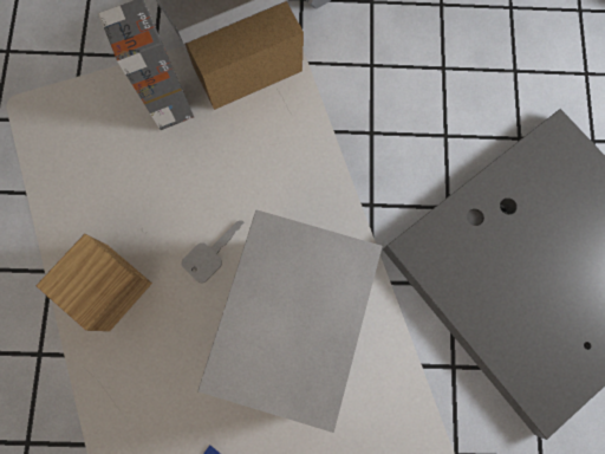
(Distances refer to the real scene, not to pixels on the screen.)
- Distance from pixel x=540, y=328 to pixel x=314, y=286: 0.172 meters
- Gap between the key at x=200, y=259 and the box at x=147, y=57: 0.087 meters
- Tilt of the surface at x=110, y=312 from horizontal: 89 degrees
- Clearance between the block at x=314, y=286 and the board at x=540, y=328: 0.021 meters
